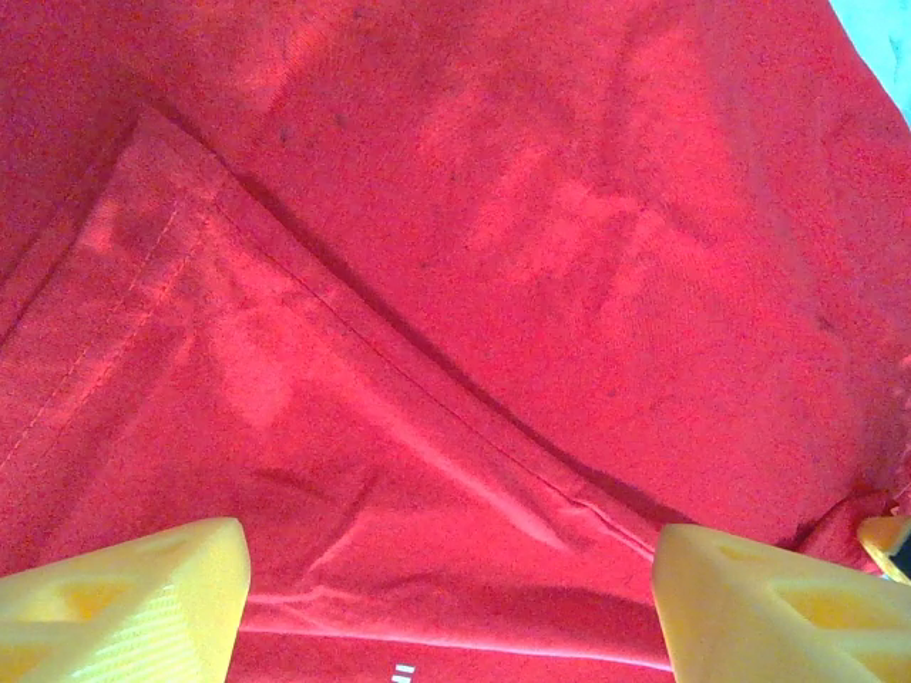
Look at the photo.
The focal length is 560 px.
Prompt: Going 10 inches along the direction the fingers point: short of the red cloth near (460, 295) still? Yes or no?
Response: No.

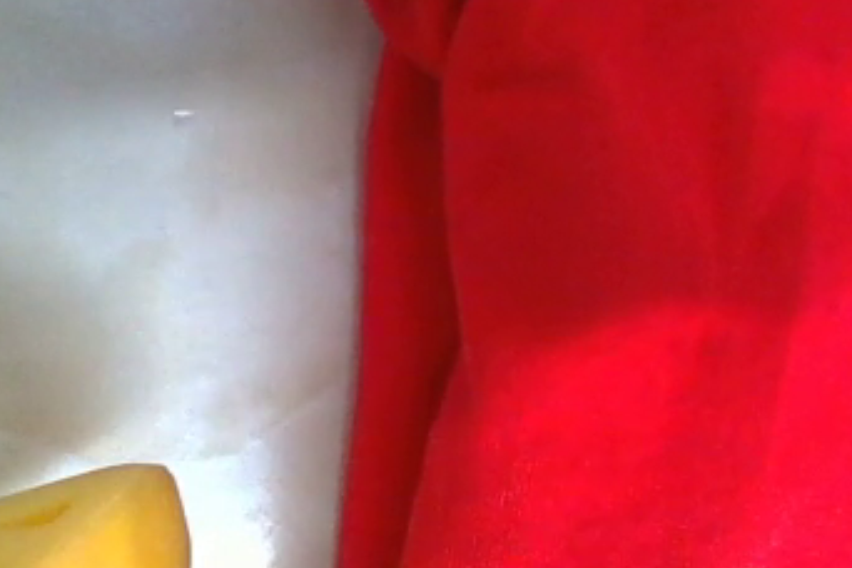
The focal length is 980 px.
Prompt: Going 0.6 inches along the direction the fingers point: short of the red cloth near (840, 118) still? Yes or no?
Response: Yes.

